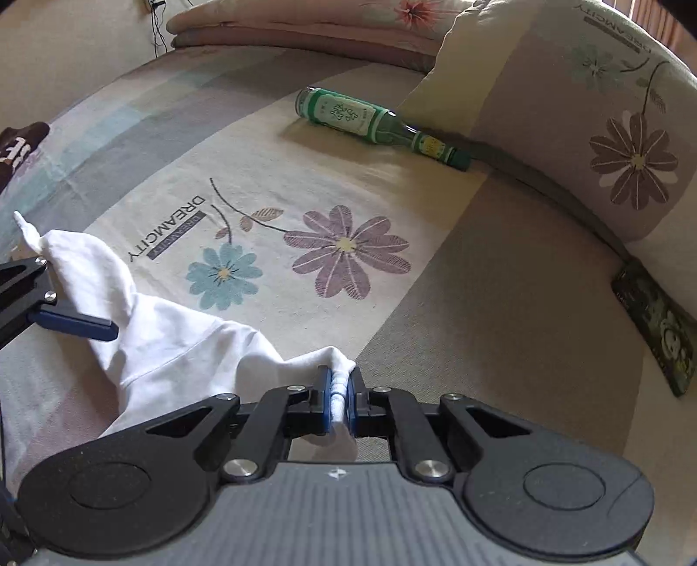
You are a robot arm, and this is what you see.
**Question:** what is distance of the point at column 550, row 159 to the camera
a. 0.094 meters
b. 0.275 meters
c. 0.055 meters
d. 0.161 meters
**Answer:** b.

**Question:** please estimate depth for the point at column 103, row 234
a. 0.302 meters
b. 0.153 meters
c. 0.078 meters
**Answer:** a.

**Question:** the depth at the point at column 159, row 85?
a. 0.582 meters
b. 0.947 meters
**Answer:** a.

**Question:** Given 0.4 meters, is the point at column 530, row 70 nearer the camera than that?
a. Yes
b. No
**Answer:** a.

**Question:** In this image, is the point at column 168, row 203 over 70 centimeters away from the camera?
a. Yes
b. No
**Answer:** b.

